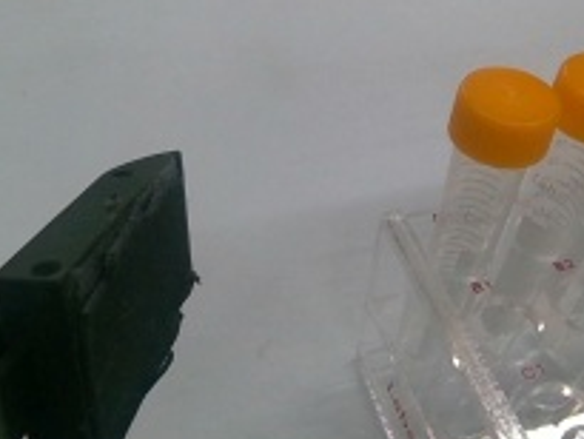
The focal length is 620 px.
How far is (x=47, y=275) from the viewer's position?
68 millimetres

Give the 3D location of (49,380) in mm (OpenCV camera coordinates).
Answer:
(-26, 17, 70)

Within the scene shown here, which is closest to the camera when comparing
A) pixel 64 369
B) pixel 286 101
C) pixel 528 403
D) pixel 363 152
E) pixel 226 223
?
pixel 64 369

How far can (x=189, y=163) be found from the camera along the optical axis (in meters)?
0.279

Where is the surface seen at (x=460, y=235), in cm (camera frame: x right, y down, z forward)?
(4.0, 0.4, 14.3)

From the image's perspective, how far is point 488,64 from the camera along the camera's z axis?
34.1cm

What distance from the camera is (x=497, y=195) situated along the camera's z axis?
129 mm

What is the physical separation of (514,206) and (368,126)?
161 mm

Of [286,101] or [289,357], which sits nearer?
[289,357]

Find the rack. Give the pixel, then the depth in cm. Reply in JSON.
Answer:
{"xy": [491, 406], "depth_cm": 12.7}

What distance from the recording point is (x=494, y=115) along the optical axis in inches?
4.54

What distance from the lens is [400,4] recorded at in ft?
1.251

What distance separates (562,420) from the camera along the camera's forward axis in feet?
0.426

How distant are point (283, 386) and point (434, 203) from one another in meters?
0.106

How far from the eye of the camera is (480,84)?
12.1 cm

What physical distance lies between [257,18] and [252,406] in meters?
0.240

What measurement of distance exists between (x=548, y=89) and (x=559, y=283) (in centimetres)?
5.6

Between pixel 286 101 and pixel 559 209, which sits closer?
pixel 559 209
